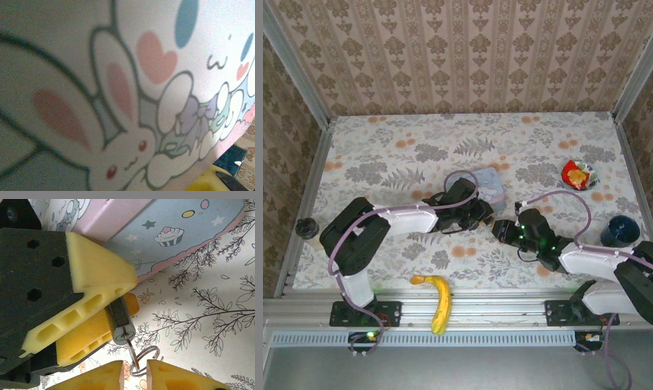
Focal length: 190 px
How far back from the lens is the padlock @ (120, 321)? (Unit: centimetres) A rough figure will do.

9 cm or so.

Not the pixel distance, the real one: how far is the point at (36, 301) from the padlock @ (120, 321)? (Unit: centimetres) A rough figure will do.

4 cm or so.

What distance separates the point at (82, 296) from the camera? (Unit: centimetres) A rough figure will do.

It's roughly 8 cm from the lens.

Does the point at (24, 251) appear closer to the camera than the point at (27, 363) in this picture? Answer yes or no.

Yes.

